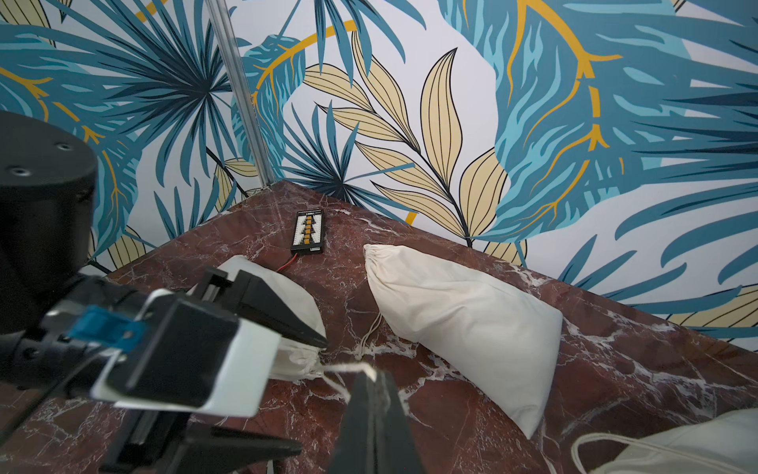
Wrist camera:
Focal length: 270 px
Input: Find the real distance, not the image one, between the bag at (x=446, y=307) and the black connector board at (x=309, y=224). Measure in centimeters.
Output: ~39.4cm
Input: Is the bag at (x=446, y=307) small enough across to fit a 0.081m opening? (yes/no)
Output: no
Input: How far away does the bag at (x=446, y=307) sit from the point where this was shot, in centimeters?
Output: ~35.2cm
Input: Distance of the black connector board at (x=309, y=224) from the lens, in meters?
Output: ~0.637m
